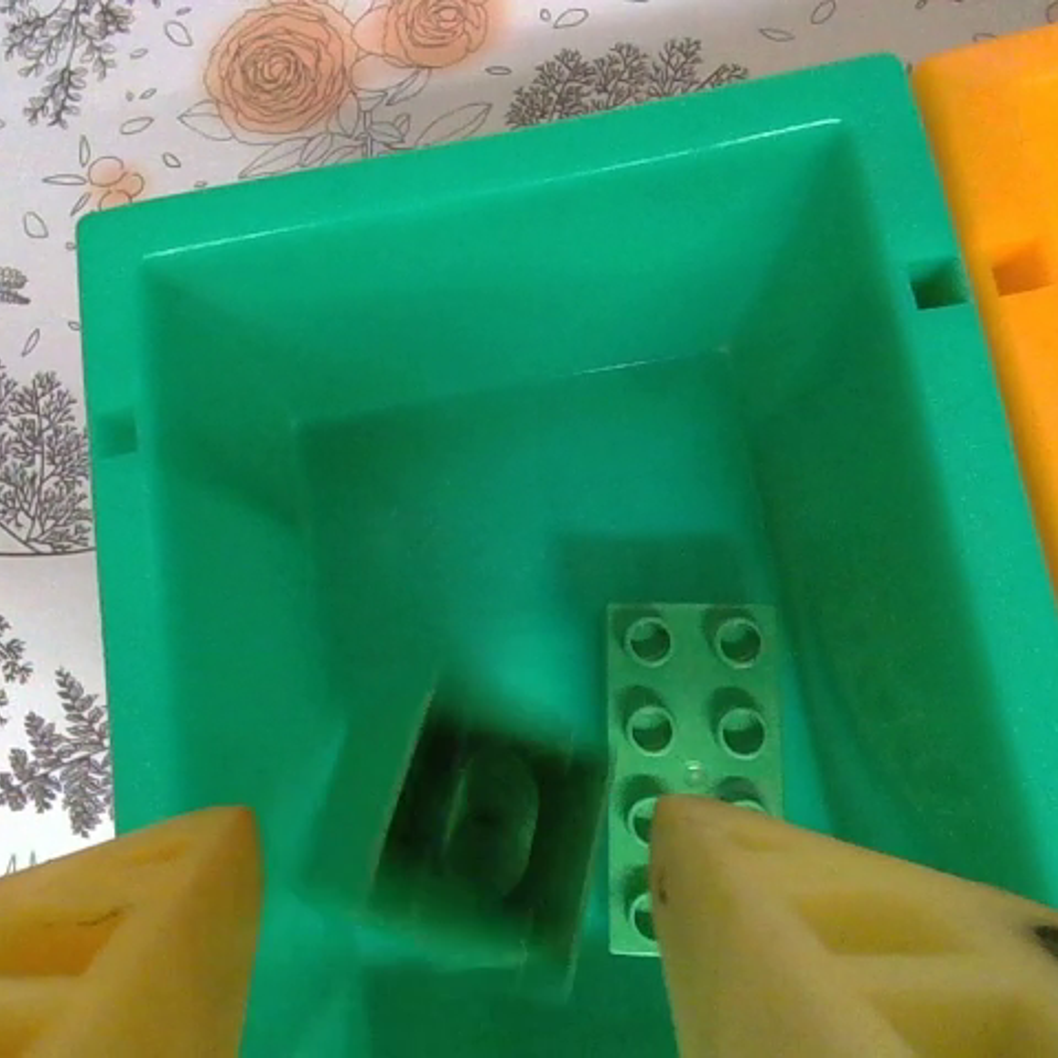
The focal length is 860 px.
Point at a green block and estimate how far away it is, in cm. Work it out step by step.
Position in the image: (693, 671)
Edges: (611, 780), (781, 780)
Apparent span = 781 - 611 = 170 px
Actual span ≈ 3.0 cm
Distance = focal length * actual span / apparent span = 860 * 3.0 / 170 = 15.2 cm
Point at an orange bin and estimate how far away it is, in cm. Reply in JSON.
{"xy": [1032, 111], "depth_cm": 11.4}
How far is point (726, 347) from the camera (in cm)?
17.9
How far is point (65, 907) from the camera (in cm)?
7.1
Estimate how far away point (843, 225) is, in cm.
12.0
